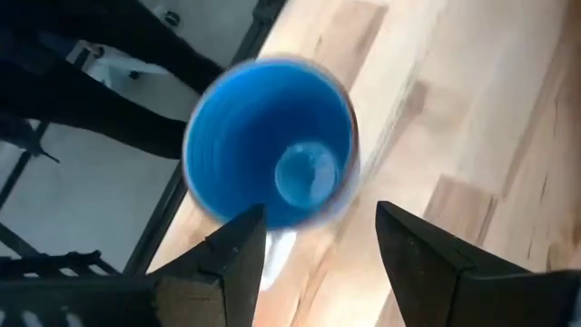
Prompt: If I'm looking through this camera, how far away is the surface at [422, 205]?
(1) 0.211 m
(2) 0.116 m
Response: 1

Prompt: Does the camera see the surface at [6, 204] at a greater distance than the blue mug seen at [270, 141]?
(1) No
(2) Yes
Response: 2

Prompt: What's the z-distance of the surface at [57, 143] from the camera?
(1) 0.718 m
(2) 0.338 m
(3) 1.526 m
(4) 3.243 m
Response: 3

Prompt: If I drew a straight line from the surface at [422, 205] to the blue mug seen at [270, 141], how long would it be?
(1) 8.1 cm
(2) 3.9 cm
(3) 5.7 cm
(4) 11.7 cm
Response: 4

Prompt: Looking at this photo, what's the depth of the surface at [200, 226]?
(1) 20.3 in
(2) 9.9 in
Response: 2

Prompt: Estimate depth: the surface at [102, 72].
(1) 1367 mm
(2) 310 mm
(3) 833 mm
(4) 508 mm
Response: 1

